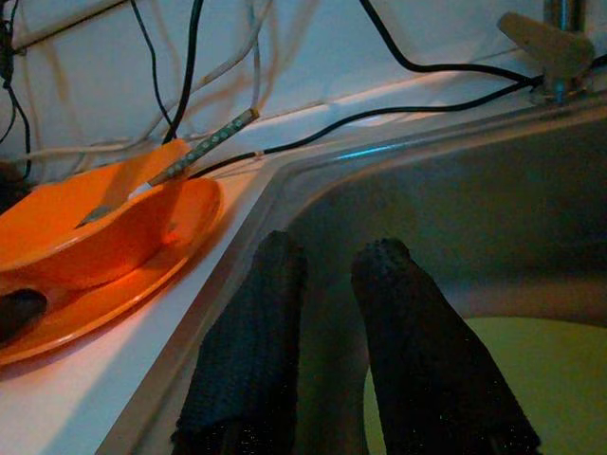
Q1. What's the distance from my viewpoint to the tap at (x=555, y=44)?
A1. 257 millimeters.

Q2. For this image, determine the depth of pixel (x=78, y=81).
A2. 451 millimeters.

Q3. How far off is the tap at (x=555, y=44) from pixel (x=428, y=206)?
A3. 142 millimeters.

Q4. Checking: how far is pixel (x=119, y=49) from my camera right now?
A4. 418 millimeters.

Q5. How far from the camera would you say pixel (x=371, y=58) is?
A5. 374 millimeters.

